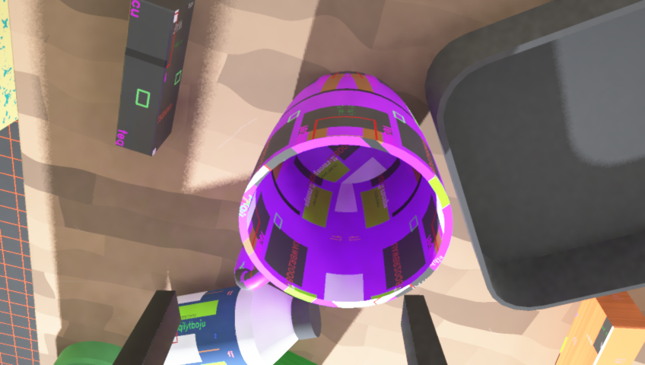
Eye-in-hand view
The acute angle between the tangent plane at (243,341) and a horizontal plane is 27 degrees.
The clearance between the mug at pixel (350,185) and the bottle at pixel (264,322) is 5 centimetres.
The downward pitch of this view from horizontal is 58 degrees.
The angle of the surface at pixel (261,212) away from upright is 1 degree.
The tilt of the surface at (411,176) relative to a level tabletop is 84 degrees.
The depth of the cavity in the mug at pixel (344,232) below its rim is 9 centimetres.
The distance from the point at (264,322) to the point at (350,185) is 11 centimetres.
